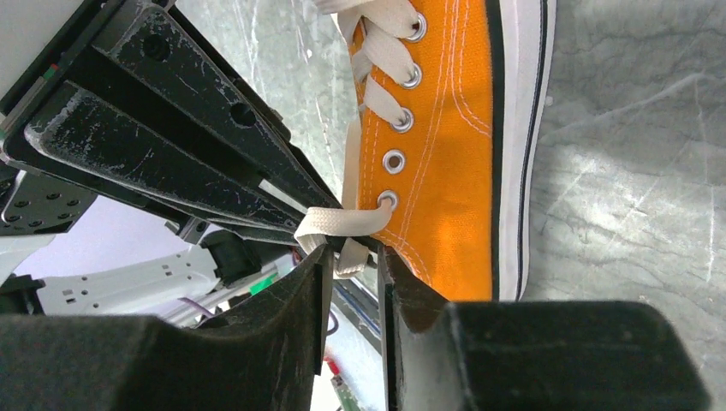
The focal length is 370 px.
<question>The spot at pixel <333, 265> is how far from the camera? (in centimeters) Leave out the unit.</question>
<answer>14.9</answer>
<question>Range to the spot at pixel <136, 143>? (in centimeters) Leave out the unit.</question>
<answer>11.6</answer>
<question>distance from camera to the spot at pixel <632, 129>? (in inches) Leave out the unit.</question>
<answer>4.8</answer>
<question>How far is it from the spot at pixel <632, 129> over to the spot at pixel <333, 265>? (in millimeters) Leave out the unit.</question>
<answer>116</answer>
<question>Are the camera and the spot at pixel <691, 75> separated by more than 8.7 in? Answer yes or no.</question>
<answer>No.</answer>
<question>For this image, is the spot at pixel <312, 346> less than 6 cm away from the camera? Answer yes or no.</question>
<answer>No.</answer>
